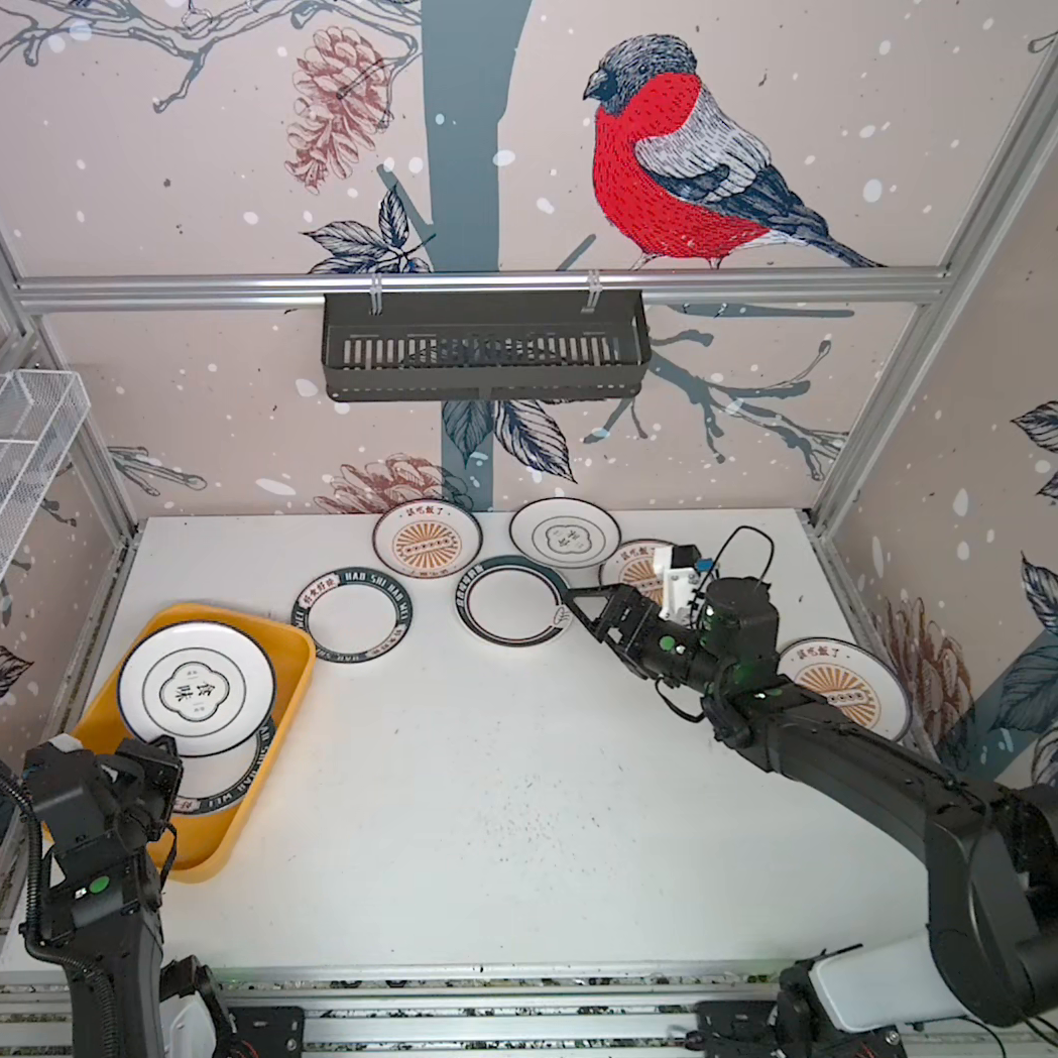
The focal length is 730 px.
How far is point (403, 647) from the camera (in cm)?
106.6
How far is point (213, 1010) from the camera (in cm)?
67.5
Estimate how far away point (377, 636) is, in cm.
106.8
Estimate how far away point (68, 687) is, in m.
1.086
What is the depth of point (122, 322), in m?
0.997
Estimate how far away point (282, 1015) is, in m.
0.764
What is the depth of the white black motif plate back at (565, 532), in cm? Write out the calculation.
Opposite edges: (505, 532), (625, 532)
Physical span ≈ 19.4 cm
Apparent span = 625 − 505 = 120 px
Depth = focal length × physical span ÷ apparent span = 730 × 19.4 ÷ 120 = 118.0 cm
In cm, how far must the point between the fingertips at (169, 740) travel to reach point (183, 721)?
2.9
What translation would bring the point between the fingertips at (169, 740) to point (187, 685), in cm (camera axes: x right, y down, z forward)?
0.5, -5.7, 4.2
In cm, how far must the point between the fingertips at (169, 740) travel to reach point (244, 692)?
10.2
